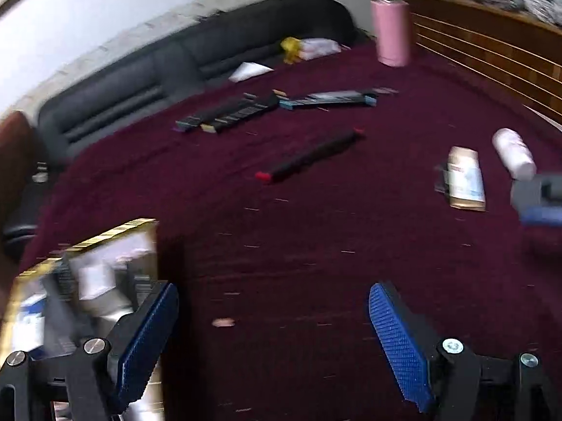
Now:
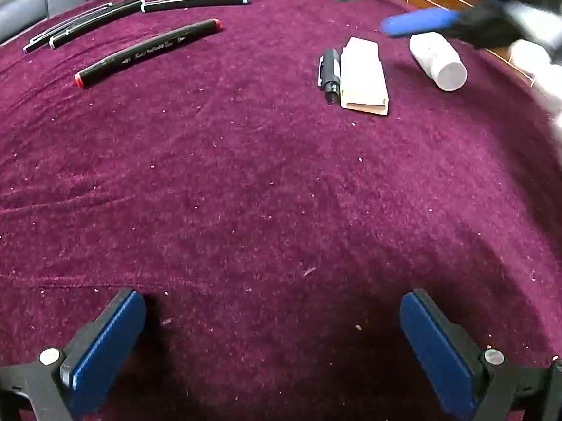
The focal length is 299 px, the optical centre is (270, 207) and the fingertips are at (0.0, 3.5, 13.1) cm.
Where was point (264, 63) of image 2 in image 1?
[403, 171]
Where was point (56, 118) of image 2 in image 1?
[257, 207]
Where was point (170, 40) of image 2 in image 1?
[329, 148]
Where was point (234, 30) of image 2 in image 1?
[372, 137]
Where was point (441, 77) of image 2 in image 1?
[517, 172]
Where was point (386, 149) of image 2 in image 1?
[485, 238]
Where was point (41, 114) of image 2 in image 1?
[239, 200]
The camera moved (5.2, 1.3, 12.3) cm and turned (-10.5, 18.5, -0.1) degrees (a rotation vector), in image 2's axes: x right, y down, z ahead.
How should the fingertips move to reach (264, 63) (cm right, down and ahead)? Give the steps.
Match in image 1: (403, 171)
Lens distortion: too large to triangulate
Depth by eye ≈ 22.0 cm
Right of the camera ≈ -0.5 cm
Down from the camera ≈ -11.6 cm
Offset = (right, down, depth) − fingertips = (-0.5, -11.6, 22.0) − (0.0, 3.5, 13.1) = (-0.5, -15.1, 8.9) cm
Is that point where the fingertips would close? no
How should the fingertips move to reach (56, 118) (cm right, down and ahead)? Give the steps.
Match in image 1: (257, 207)
Lens distortion: too large to triangulate
Depth by eye ≈ 19.0 cm
Right of the camera ≈ -17.5 cm
Down from the camera ≈ -7.3 cm
Offset = (right, down, depth) − fingertips = (-17.5, -7.3, 19.0) − (0.0, 3.5, 13.1) = (-17.5, -10.8, 5.9) cm
Is that point where the fingertips would close? no
